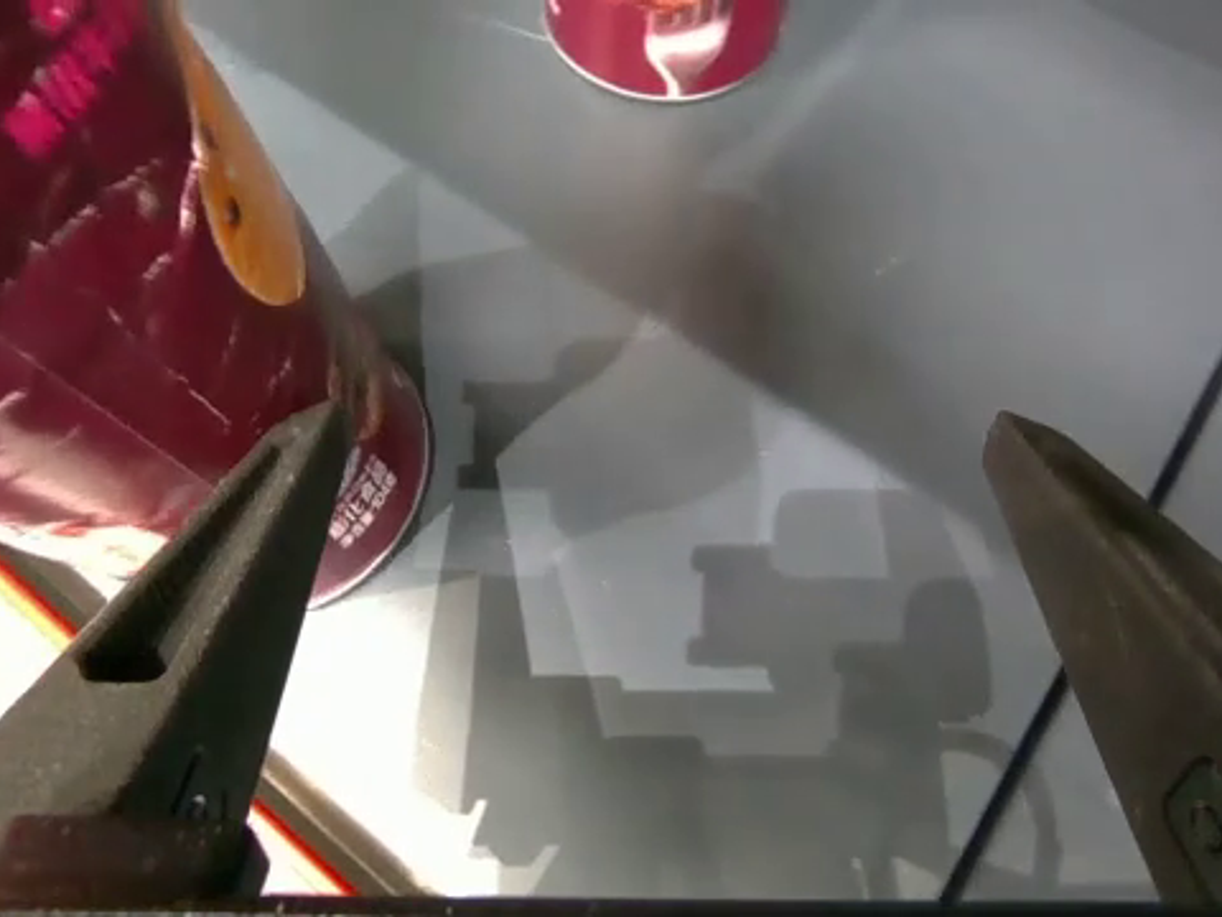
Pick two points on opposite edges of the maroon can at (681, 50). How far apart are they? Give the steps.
Physical size ≈ 5.9 cm
Edge pixels: (561, 50), (772, 50)
Size in pixels = 772 − 561 = 211 px
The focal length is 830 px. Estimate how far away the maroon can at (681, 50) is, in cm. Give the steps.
Distance = focal length × physical size ÷ size in pixels = 830 × 5.9 ÷ 211 = 23.2 cm
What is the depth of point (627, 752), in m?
0.171
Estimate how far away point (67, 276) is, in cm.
8.7
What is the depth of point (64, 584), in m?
0.184
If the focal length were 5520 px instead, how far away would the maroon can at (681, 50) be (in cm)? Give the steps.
Distance = focal length × physical size ÷ size in pixels = 5520 × 5.9 ÷ 211 = 154.4 cm
